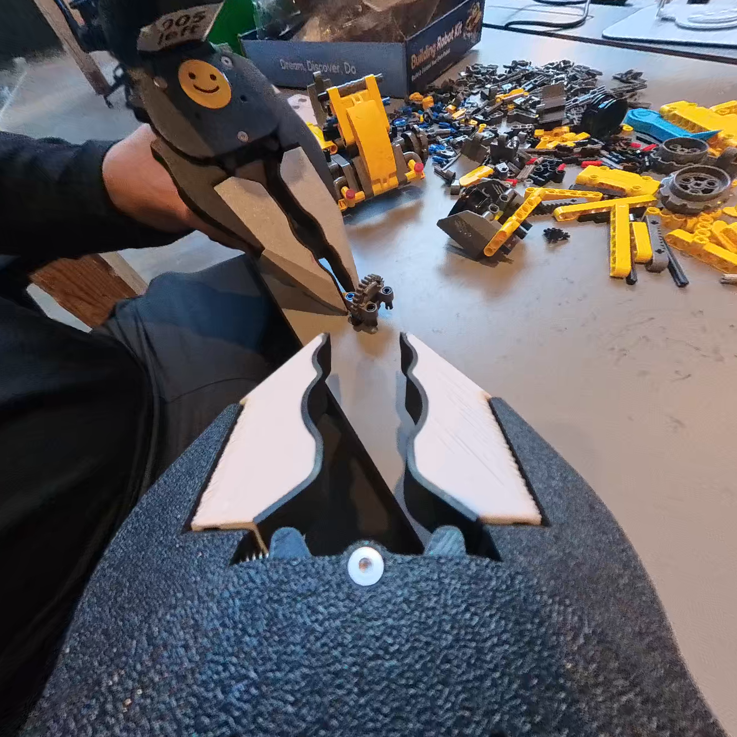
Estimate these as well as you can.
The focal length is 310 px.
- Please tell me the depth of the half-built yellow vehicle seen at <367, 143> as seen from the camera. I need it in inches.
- It's 9.5 in away.
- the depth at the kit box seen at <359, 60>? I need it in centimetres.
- Close to 41.8 cm.
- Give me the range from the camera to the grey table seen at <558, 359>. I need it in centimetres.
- Its depth is about 17.6 cm.
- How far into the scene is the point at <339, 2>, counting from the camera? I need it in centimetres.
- It's about 43.7 cm away.
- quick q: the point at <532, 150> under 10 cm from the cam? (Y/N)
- N
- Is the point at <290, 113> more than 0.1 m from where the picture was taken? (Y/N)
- Y
